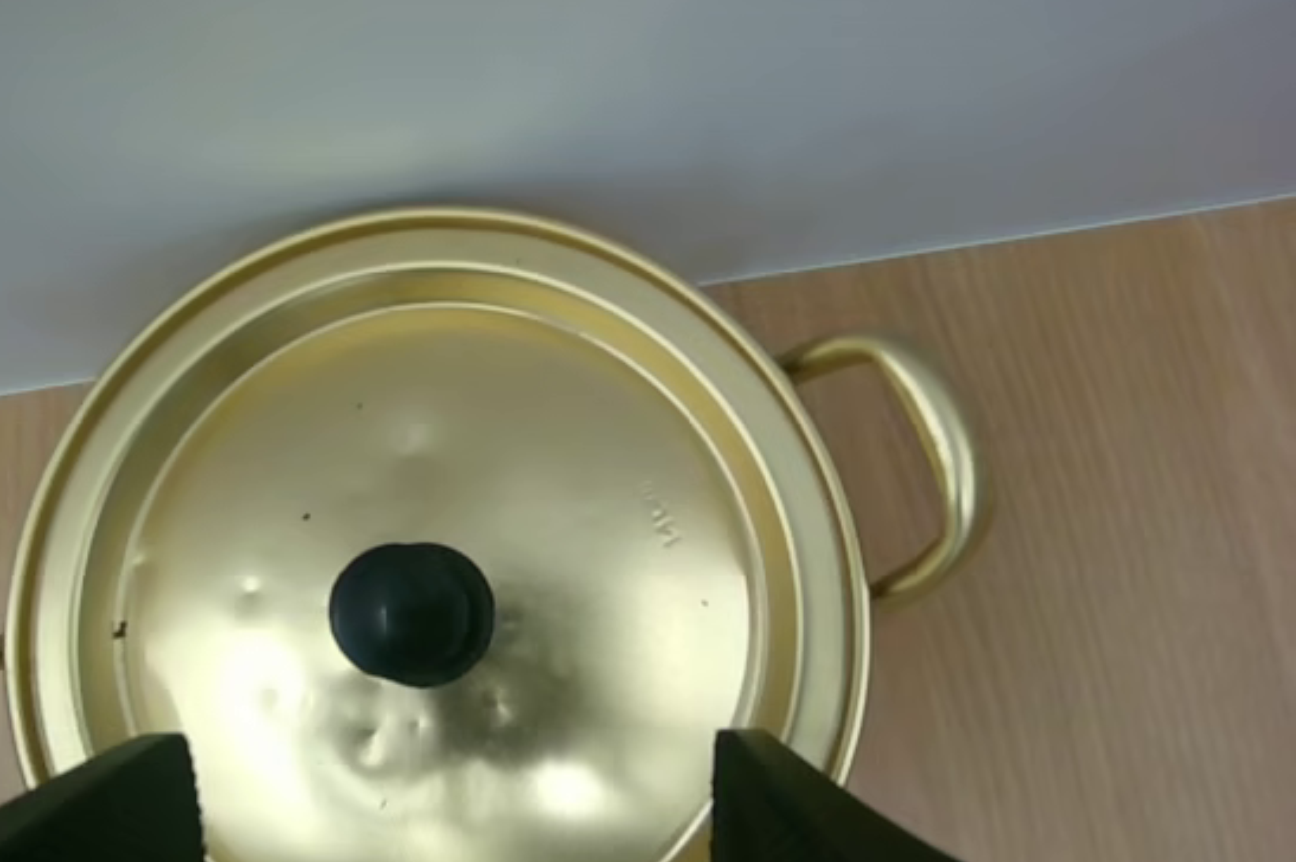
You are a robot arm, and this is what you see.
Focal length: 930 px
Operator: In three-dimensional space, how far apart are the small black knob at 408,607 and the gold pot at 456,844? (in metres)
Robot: 0.053 m
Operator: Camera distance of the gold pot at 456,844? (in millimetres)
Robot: 177 mm
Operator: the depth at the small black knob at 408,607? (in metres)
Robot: 0.154 m
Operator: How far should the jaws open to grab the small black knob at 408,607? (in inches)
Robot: 1.1 in
